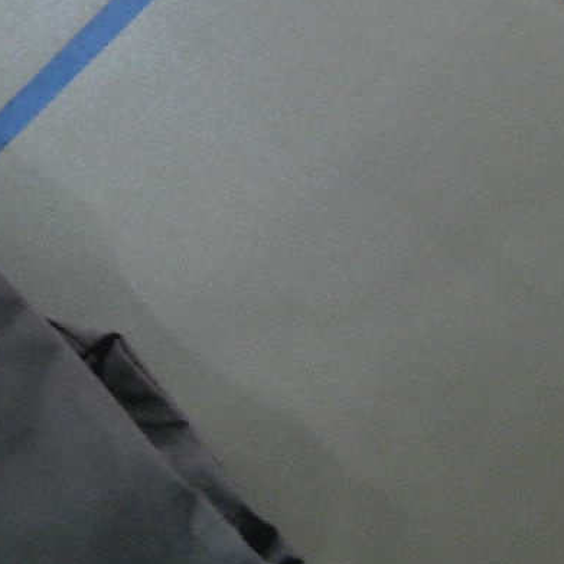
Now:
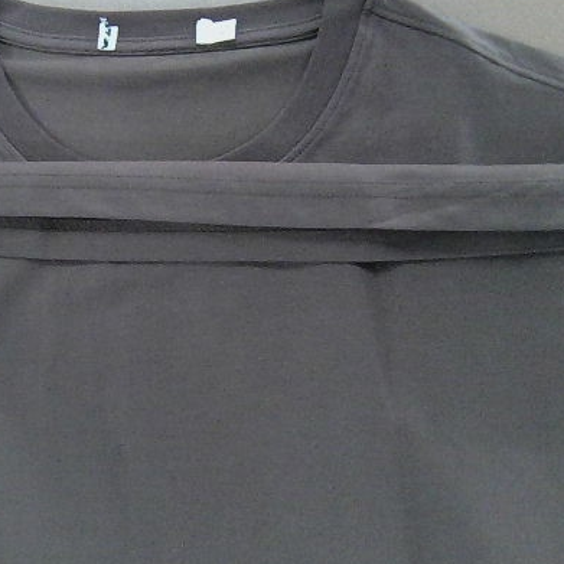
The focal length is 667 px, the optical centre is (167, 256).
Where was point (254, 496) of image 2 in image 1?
out of view
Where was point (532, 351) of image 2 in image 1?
out of view
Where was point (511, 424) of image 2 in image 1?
out of view
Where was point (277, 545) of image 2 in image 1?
out of view
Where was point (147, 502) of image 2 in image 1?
out of view
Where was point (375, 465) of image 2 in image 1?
out of view
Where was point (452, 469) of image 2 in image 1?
out of view
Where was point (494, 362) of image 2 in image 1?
out of view
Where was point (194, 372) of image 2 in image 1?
out of view
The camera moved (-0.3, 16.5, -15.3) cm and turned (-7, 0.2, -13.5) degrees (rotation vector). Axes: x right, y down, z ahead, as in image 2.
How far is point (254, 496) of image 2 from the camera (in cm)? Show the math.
Same point in image 1: out of view, so can't triangulate
Depth by eye ≈ 29.4 cm
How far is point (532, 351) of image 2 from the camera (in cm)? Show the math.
Same point in image 1: out of view, so can't triangulate
Depth by eye ≈ 28.4 cm
